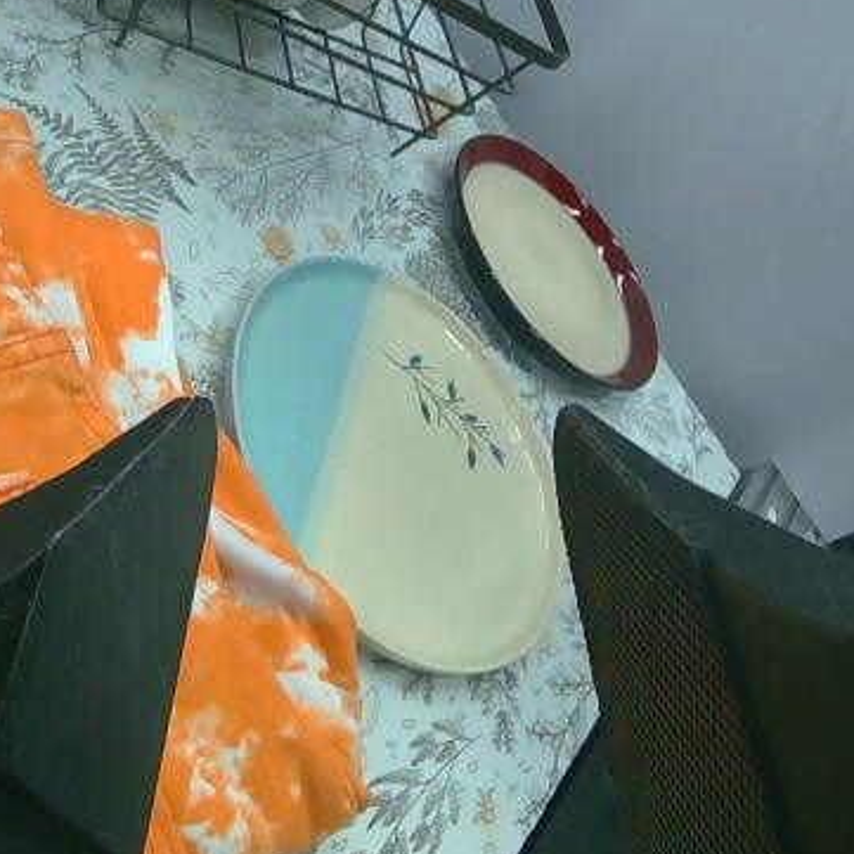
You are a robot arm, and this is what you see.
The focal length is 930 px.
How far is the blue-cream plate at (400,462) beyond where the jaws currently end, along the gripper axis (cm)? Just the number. 14.1
